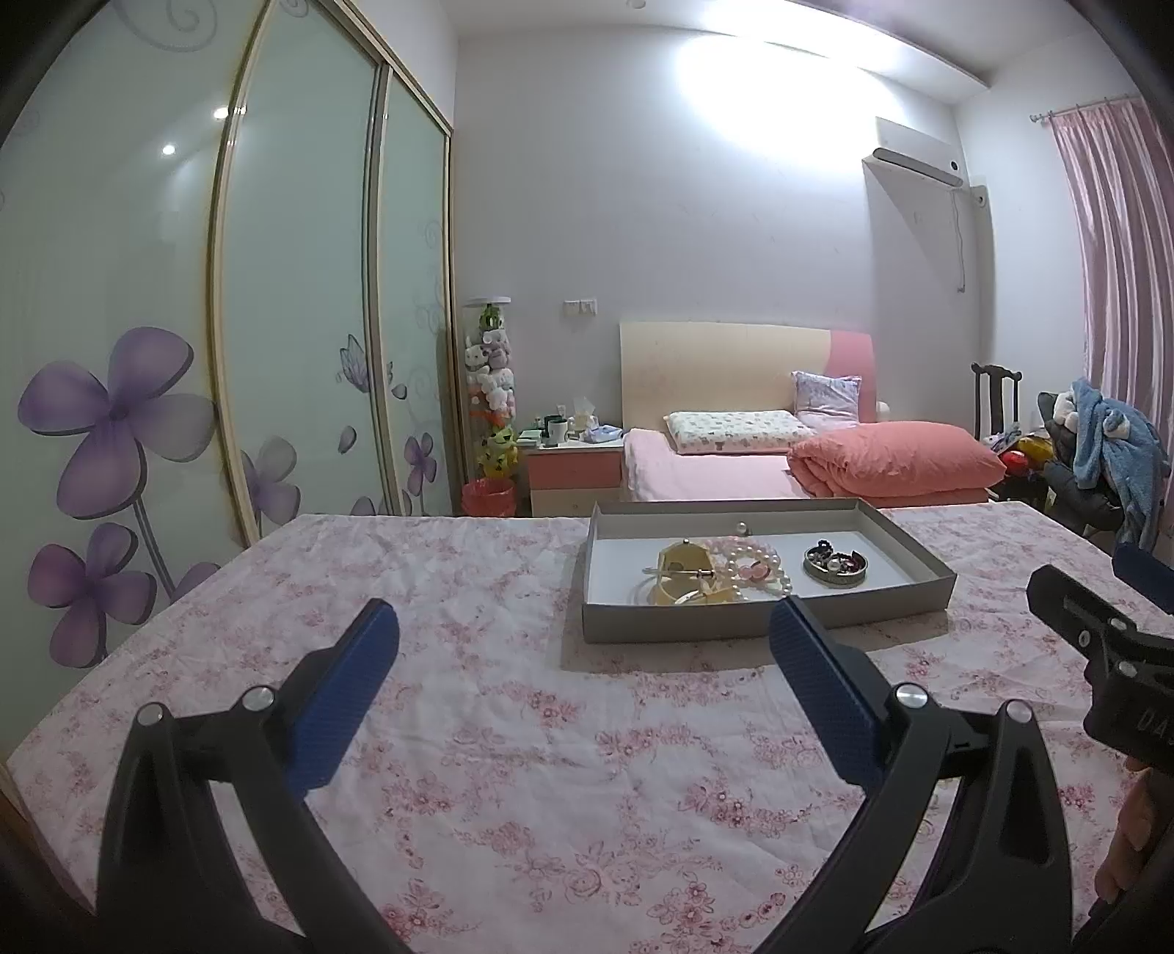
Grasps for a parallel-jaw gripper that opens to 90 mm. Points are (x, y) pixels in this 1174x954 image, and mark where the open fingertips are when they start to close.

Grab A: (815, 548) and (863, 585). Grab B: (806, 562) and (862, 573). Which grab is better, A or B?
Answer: A

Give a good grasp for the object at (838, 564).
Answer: [[793, 559], [875, 575]]

